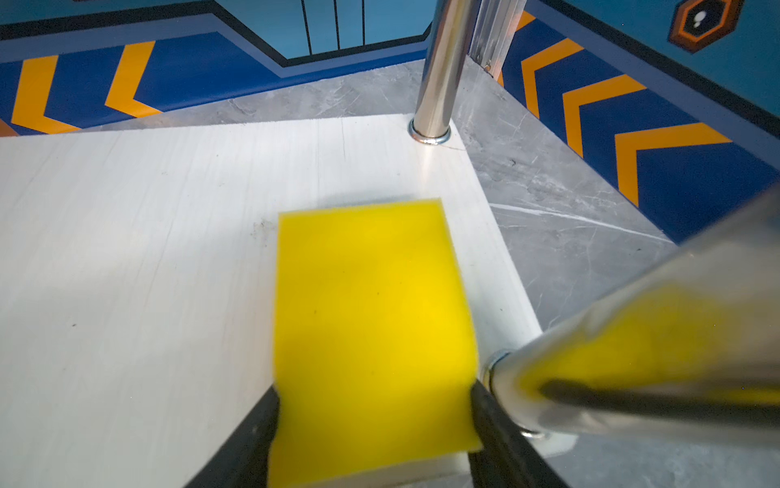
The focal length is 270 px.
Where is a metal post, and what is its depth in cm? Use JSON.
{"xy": [451, 51], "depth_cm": 14.9}
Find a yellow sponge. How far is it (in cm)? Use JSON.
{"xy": [375, 343], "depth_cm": 9.1}
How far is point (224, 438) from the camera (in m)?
0.101
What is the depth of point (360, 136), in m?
0.192
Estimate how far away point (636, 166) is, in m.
0.304
